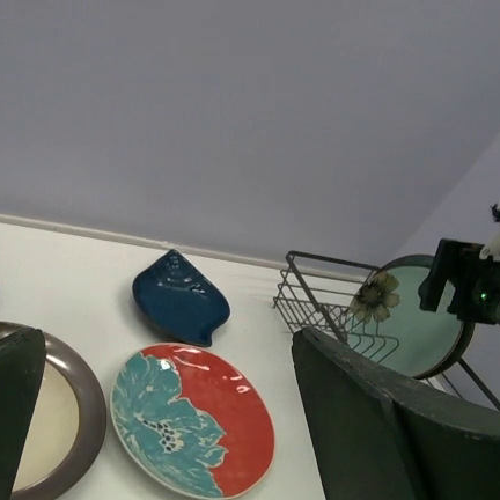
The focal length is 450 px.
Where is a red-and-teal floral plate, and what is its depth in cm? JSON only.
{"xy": [191, 421], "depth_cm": 55.8}
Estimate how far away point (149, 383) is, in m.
0.573
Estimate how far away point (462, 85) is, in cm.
79.7
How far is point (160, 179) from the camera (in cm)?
77.9
